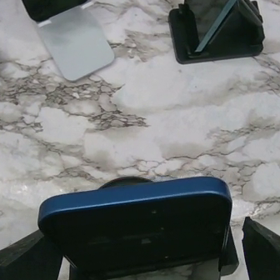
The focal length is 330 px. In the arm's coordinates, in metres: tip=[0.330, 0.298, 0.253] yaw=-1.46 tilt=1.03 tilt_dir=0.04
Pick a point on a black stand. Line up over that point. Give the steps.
Black stand: pixel (237, 37)
Spot straight below the gripper: (153, 230)
Offset right in the image ≈ 0.125 m
Offset up in the image ≈ 0.246 m
Image right, in the arm's axes = (cos(yaw), sin(yaw)) = (cos(-1.46), sin(-1.46)) = (0.111, -0.994)
Image up, in the arm's axes = (-sin(yaw), cos(yaw)) = (0.994, 0.111)
Move = offset right · image right + offset up · image up = 0.125 · (0.111, -0.994) + 0.246 · (0.994, 0.111) = (0.258, -0.097) m
Target = tip + move = (0.330, 0.298) + (0.258, -0.097) = (0.588, 0.201) m
Distance to move = √(0.258² + (-0.097)²) = 0.276 m
Lined up before the move (within 0.02 m)? 0.276 ≥ 0.02, so no
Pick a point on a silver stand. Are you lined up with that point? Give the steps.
Silver stand: pixel (73, 43)
Spot straight below the gripper: (153, 230)
Offset right in the image ≈ -0.077 m
Offset up in the image ≈ 0.224 m
Image right, in the arm's axes = (cos(yaw), sin(yaw)) = (cos(-1.46), sin(-1.46)) = (0.111, -0.994)
Image up, in the arm's axes = (-sin(yaw), cos(yaw)) = (0.994, 0.111)
Move = offset right · image right + offset up · image up = -0.077 · (0.111, -0.994) + 0.224 · (0.994, 0.111) = (0.214, 0.101) m
Target = tip + move = (0.330, 0.298) + (0.214, 0.101) = (0.544, 0.399) m
Distance to move = √(0.214² + 0.101²) = 0.237 m
Lined up (within 0.02 m)? 0.237 ≥ 0.02, so no
